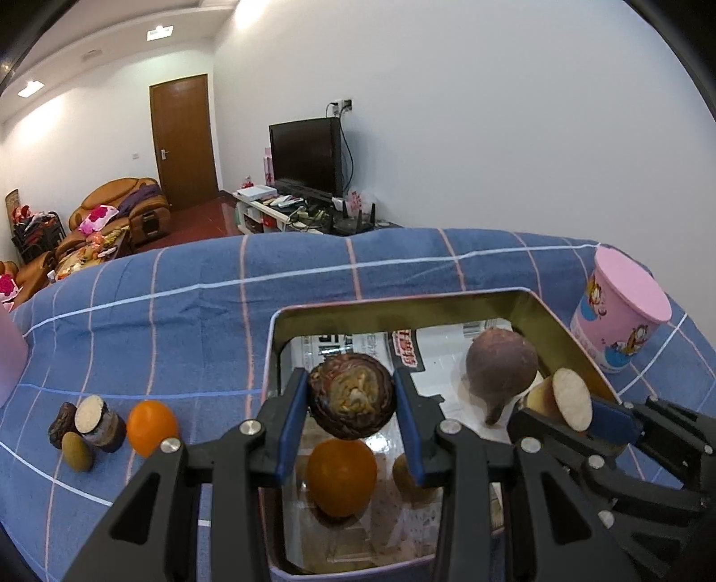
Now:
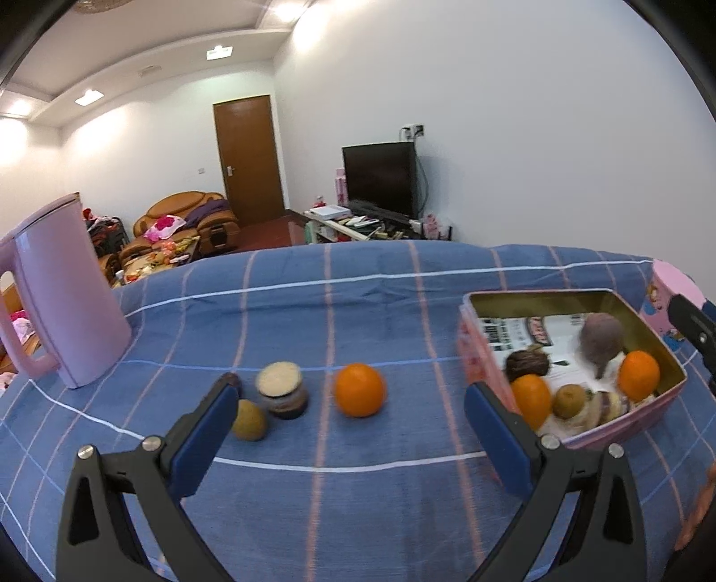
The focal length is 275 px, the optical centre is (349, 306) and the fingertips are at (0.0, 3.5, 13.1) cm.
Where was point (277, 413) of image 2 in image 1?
[97, 446]
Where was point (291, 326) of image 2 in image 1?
[125, 347]
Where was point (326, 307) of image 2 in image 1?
[150, 325]
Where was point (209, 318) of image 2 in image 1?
[71, 338]
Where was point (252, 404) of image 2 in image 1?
[77, 436]
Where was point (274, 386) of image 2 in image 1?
[84, 421]
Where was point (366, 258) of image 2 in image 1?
[190, 264]
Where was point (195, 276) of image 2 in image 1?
[62, 295]
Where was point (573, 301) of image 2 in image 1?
[473, 304]
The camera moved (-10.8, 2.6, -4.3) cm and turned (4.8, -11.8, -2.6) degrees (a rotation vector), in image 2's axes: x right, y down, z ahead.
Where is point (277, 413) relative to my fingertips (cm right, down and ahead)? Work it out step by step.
Match in image 1: (97, 446)
Lens distortion: too large to triangulate
Depth ≈ 17.9 cm
Right of the camera ≈ -5.1 cm
Down from the camera ≈ 7.6 cm
From the fingertips = (right, down, depth) - fingertips = (-5.1, 7.6, 17.9) - (0.0, 3.5, 13.1) = (-5.1, 4.1, 4.8) cm
Between the fingers? no
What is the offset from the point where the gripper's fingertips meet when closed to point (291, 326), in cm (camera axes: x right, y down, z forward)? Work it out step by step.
Match in image 1: (125, 347)
Lens distortion: too large to triangulate
Depth ≈ 26.1 cm
Right of the camera = (x - centre x) × depth / focal length = (291 - 349) × 26.1 / 275 = -5.5 cm
Down from the camera = (y - centre y) × depth / focal length = (326 - 306) × 26.1 / 275 = 1.9 cm
From the fingertips = (right, down, depth) - fingertips = (-5.5, 1.9, 26.1) - (0.0, 3.5, 13.1) = (-5.5, -1.6, 13.0) cm
Between the fingers? no
